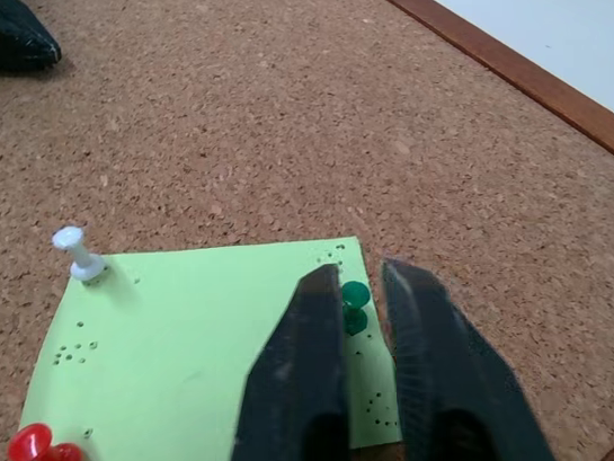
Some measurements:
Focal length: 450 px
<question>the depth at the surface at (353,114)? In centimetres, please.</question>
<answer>~16 cm</answer>
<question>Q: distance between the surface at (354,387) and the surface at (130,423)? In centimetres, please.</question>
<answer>~5 cm</answer>
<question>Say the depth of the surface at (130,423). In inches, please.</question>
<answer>~4 in</answer>
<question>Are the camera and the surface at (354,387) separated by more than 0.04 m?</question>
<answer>yep</answer>
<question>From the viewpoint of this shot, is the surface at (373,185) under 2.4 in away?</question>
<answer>nope</answer>
